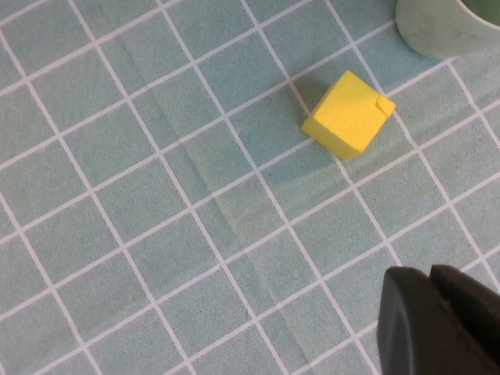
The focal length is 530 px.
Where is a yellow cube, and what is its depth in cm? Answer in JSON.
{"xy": [353, 111], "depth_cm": 30.6}
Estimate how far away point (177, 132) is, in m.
0.34
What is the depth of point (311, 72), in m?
0.35
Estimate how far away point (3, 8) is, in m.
0.34
